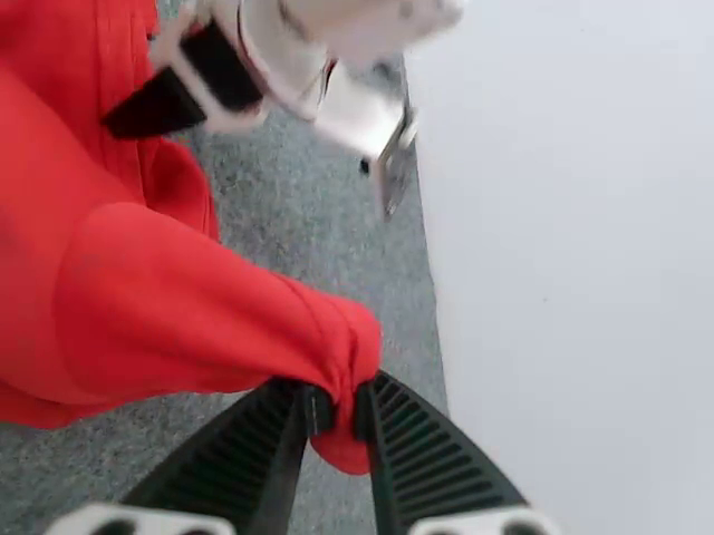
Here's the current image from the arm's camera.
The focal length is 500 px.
* **point (440, 115)/point (233, 229) farther from lens:** Point (440, 115).
* **point (360, 198) distance to camera:** 49.1 cm.
* **point (399, 235) depth:** 55.1 cm.
* **real distance point (399, 235) to point (440, 115):** 13.9 cm.
